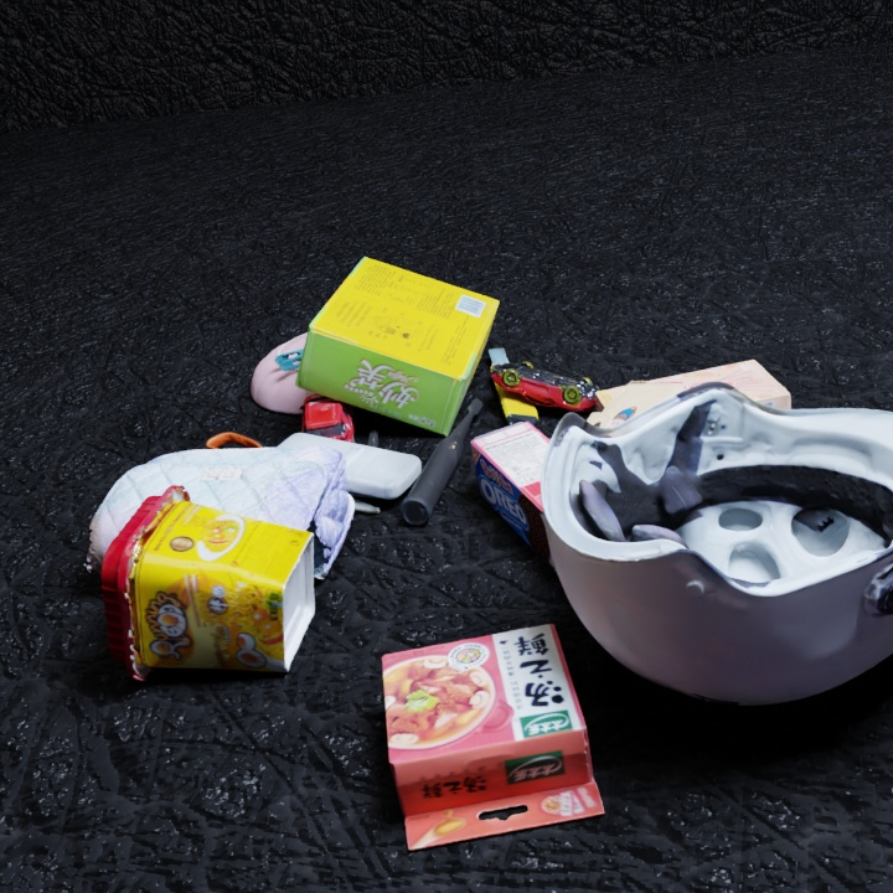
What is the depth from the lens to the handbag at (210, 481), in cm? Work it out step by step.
Edges: (99, 505), (354, 513)
Physical span across the line of sight ≈ 20.7 cm
Apparent span = sqrt((354 - 99)^2 + (513 - 505)^2) = 255 px
Focal length ≈ 1140 px
Distance from the camera = focal length * physical span / apparent span = 1140 * 20.7 / 255 = 92.5 cm
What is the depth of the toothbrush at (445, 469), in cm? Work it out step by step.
Edges: (476, 398), (408, 525)
Physical span across the line of sight ≈ 12.9 cm
Apparent span = sqrt((476 - 408)^2 + (525 - 398)^2) = 144 px
Distance from the camera = focal length * physical span / apparent span = 1140 * 12.9 / 144 = 102.1 cm
